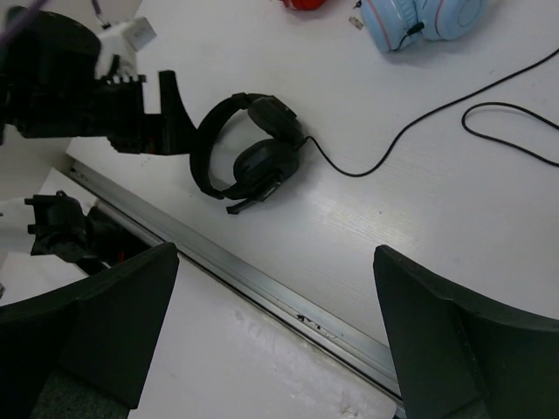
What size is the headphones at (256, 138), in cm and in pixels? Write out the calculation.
True size ≈ 17.8 cm
Opposite edges: (201, 189), (289, 108)
Size in pixels = sqrt((289 - 201)^2 + (189 - 108)^2) = 120 px
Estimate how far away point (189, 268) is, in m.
0.522
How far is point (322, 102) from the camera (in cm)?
49.2
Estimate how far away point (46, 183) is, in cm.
74.0
